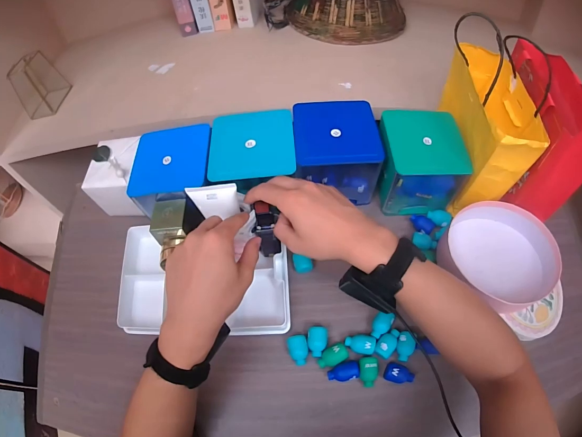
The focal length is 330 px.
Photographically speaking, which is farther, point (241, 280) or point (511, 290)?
point (511, 290)

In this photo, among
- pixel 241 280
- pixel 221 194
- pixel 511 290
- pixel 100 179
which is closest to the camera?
pixel 241 280

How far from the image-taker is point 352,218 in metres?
0.34

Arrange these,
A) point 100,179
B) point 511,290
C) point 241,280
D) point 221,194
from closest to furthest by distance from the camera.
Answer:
point 241,280
point 221,194
point 511,290
point 100,179

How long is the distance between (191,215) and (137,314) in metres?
0.20

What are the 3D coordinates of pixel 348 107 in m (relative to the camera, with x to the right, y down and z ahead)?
(0.088, -0.168, 0.471)

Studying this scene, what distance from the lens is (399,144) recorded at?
43.2 centimetres

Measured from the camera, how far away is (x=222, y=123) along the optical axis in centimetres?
47.2

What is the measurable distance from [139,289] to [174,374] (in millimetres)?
234

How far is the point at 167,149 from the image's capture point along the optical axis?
45.7cm

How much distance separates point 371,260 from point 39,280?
958 millimetres

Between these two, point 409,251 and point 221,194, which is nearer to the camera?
point 409,251

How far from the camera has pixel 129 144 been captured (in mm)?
480

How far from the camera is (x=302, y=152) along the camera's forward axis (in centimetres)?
43.5

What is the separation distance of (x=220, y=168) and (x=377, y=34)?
0.49 m

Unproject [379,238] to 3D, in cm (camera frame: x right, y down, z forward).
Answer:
(9.0, 2.1, 32.4)

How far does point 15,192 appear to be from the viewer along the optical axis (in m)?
1.25

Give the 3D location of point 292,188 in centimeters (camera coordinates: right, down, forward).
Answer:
(0.2, -3.2, 35.5)

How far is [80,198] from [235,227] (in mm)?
464

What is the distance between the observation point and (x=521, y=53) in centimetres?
36.6

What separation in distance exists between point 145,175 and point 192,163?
75 mm

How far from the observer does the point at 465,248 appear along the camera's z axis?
436mm
